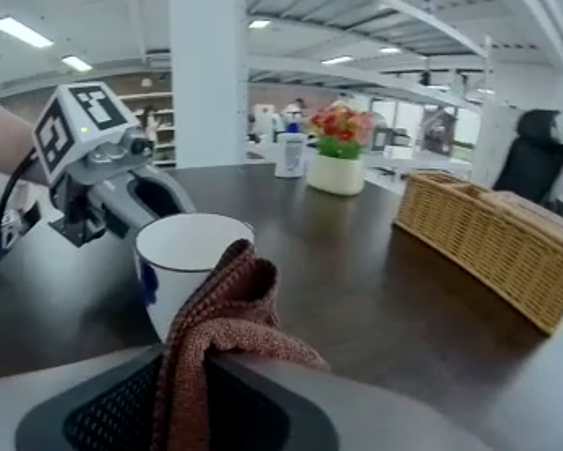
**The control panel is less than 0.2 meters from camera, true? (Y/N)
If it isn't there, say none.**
none

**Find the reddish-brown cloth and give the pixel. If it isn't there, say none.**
(189, 373)

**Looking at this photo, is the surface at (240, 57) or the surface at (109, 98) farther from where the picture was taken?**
The surface at (240, 57).

